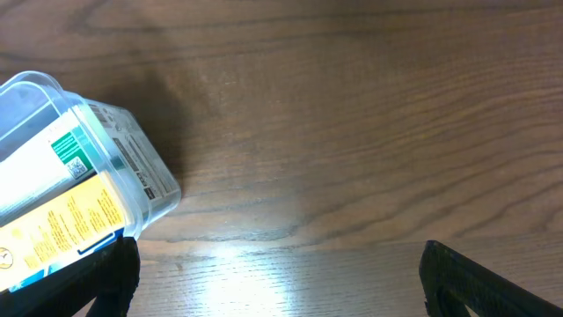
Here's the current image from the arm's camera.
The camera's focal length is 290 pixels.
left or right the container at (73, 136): Left.
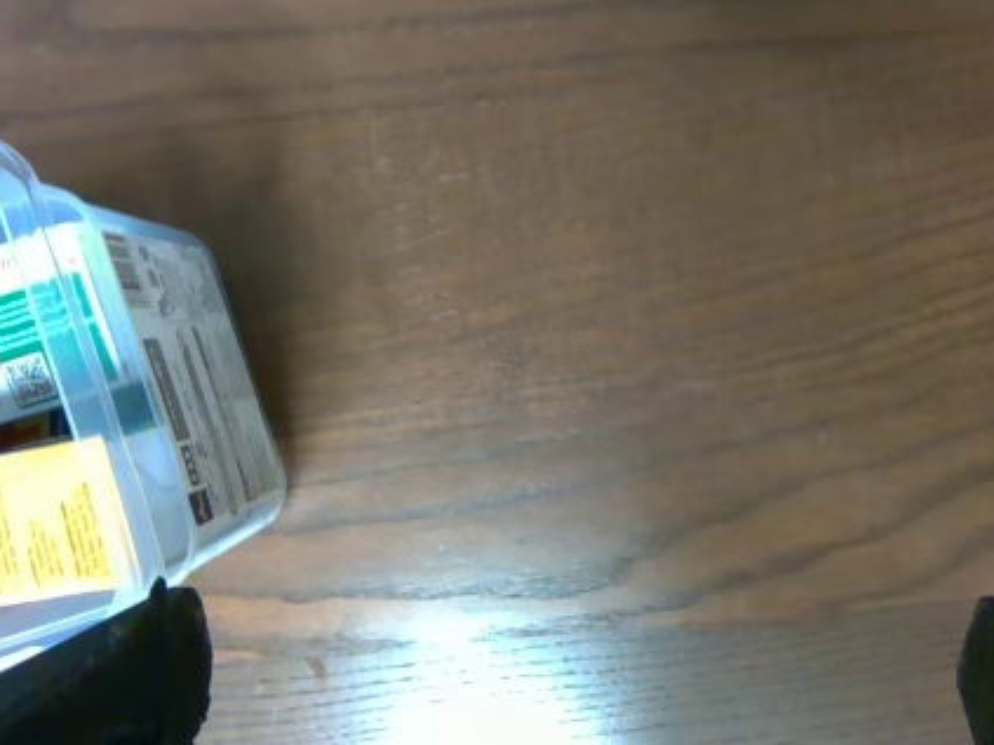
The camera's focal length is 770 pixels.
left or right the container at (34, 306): Left.
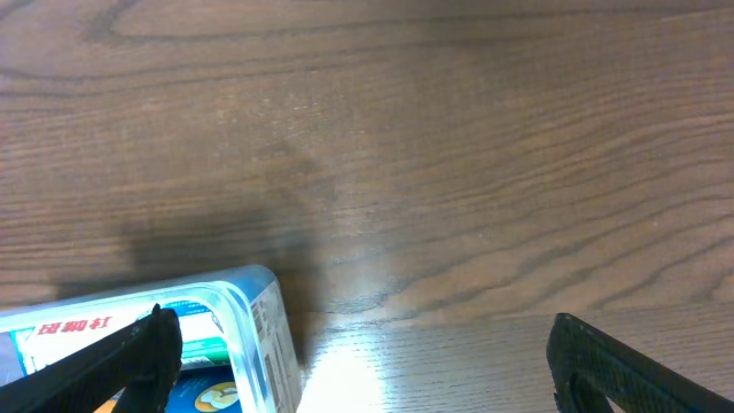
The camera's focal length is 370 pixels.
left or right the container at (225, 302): Left.
